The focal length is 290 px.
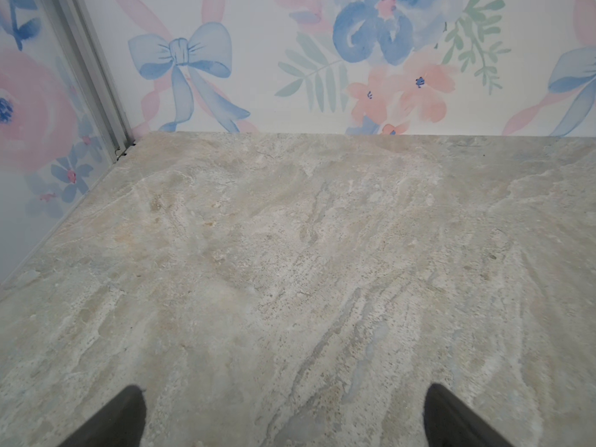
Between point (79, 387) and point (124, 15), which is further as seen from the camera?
point (124, 15)

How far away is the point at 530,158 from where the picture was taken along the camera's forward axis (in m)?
0.378

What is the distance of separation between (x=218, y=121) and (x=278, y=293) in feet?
1.059

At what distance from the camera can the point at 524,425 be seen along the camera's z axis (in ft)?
0.545

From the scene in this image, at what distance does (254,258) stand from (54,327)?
158 millimetres

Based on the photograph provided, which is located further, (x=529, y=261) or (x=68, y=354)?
(x=529, y=261)

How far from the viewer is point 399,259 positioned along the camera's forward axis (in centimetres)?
25.6

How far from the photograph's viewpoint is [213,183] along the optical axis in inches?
13.55

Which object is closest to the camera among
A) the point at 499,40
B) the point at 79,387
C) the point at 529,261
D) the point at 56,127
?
the point at 79,387

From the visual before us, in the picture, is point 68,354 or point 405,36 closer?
point 68,354

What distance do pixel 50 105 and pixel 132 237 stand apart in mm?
219

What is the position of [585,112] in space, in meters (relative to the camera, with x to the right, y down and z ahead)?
(0.416, -0.149, 0.441)

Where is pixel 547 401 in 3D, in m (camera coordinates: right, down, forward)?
(0.148, 0.099, 0.175)

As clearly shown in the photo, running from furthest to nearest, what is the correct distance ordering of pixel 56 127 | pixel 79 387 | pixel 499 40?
pixel 499 40 → pixel 56 127 → pixel 79 387

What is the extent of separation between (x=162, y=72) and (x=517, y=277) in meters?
0.479

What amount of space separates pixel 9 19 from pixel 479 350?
0.524m

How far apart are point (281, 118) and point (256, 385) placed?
36.7cm

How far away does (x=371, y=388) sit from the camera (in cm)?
17.9

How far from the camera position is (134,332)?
20.4 centimetres

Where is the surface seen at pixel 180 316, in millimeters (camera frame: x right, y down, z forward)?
(-90, 67, 213)

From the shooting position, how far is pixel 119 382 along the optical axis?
0.178 metres

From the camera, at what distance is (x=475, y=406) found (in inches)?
6.79

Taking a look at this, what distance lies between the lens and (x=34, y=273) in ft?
0.796
